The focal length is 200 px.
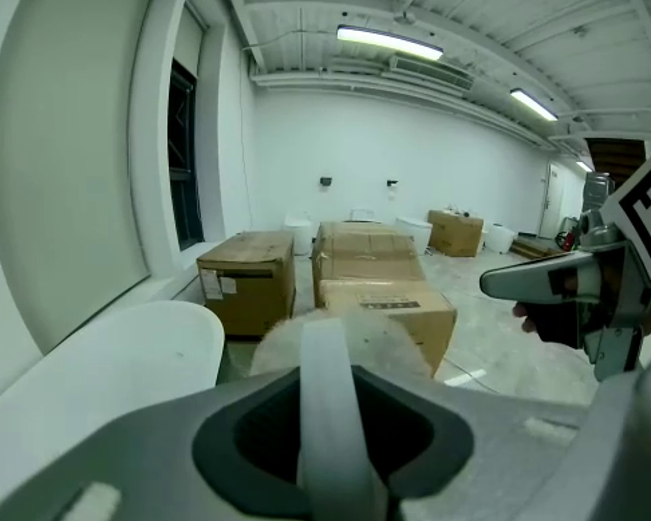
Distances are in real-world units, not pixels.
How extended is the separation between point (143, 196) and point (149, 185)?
0.204ft

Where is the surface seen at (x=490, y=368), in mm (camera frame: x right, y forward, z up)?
(918, 847, -597)

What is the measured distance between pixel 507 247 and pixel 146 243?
4840 mm

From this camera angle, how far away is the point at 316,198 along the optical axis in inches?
109.67

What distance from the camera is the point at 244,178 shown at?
2.03 meters

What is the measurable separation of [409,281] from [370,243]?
27.6cm

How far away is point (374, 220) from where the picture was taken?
2.85m

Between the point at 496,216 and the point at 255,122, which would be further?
the point at 496,216

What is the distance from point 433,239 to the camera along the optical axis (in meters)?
2.93

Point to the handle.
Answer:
(330, 417)

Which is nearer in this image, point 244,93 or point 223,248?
point 223,248

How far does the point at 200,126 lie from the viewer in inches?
50.62

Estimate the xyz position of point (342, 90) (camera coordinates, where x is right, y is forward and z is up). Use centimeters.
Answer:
(22.8, 225.7, 230.2)

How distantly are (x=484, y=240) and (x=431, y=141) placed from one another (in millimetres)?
2040

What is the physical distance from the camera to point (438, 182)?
284.2 centimetres

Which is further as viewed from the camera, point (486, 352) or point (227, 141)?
point (227, 141)

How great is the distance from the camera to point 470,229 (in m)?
2.50

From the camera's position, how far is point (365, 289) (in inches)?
32.94
